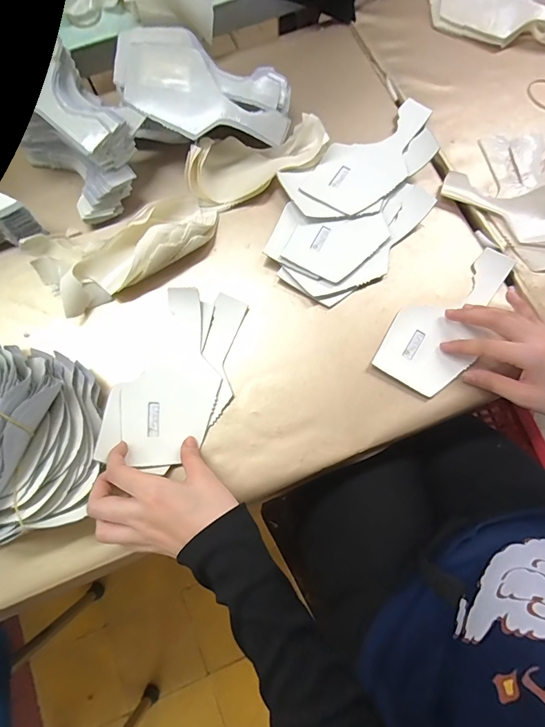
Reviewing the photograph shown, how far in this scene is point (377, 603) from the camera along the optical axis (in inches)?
16.12

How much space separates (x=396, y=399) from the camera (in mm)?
398

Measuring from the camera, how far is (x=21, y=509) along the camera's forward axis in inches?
12.95

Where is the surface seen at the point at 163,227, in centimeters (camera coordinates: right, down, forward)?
(-11.2, -13.9, 40.3)

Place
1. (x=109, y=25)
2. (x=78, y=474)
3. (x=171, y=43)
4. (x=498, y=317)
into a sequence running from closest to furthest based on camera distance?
(x=78, y=474) < (x=498, y=317) < (x=171, y=43) < (x=109, y=25)

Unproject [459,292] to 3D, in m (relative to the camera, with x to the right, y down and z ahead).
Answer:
(0.204, -0.078, 0.428)

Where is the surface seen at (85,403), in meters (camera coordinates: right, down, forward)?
(-0.176, 0.038, 0.370)

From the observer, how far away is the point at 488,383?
0.382 meters

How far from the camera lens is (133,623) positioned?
93.8cm

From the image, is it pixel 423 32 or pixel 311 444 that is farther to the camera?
pixel 423 32

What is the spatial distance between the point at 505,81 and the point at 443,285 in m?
0.297

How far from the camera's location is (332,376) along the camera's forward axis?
0.404 metres

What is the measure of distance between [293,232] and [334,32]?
1.013 ft

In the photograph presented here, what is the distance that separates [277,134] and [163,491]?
1.309 ft

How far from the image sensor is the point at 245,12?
0.503 metres

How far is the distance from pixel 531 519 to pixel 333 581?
21.6 cm

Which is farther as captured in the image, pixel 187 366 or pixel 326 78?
pixel 326 78

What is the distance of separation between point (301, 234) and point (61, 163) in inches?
11.47

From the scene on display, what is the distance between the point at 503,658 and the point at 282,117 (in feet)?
1.686

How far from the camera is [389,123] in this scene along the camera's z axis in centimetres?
49.0

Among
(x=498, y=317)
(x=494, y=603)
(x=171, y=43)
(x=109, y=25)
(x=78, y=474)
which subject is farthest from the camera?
(x=109, y=25)

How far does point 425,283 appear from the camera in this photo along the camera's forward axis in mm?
428
